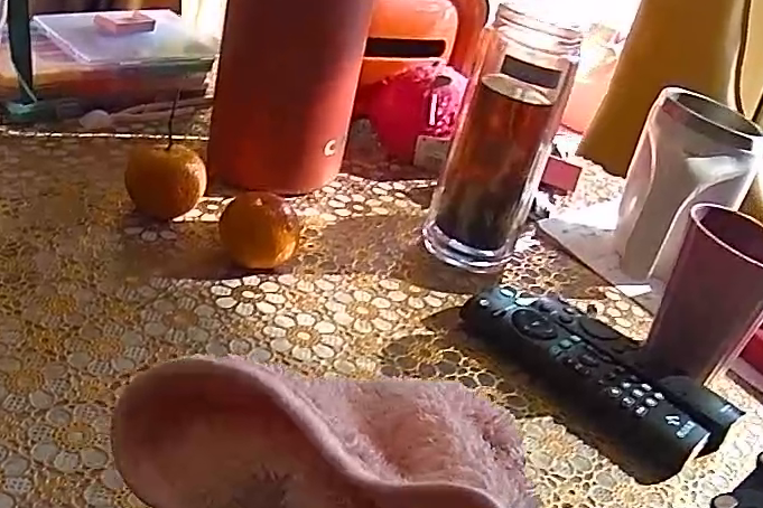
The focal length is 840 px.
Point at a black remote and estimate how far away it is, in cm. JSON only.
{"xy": [601, 379], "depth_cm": 46.0}
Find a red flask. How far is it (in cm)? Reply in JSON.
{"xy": [298, 44], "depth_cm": 51.7}
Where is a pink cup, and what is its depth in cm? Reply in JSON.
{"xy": [718, 290], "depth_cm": 46.6}
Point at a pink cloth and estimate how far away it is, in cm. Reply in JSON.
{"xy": [349, 480], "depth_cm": 12.3}
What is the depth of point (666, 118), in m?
0.569
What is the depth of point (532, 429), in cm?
44.1
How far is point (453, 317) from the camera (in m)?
0.509
